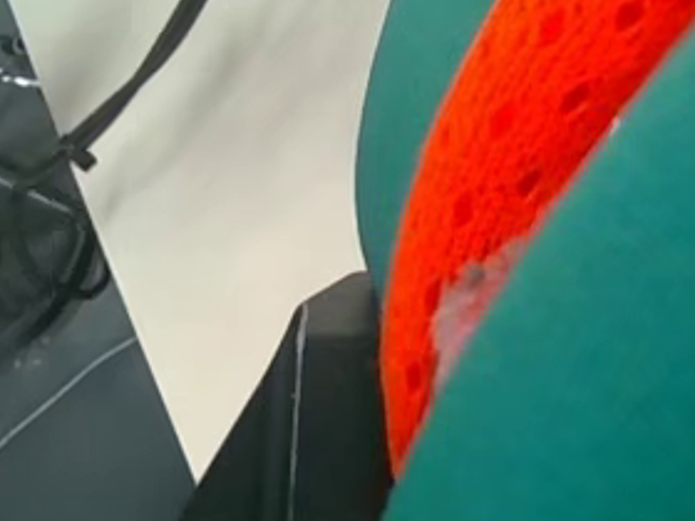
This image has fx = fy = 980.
(1) So is pixel column 256, row 120 further from the camera than 33 inches, would you say?
Solution: no
(2) Report the depth value at pixel column 147, row 246.
Solution: 15.9 inches or so.
(3) How far does pixel column 376, row 370 lie from the point of view of this shot?
Solution: It's 2.9 inches away.
(4) Looking at this photo, would you say pixel column 189, row 239 is nearer to the camera than pixel column 403, row 281?
Solution: no
(5) how far away is pixel column 189, row 239 from pixel column 445, row 127
Solution: ~13.4 inches
(6) What's the range from the camera to pixel column 445, row 127?
Solution: Approximately 2.5 inches.
(7) Let me know the depth of pixel column 323, row 480.
Solution: That's 2.6 inches.
(8) Next, the distance between pixel column 256, row 120 and pixel column 147, row 246.
Solution: Approximately 2.9 inches.
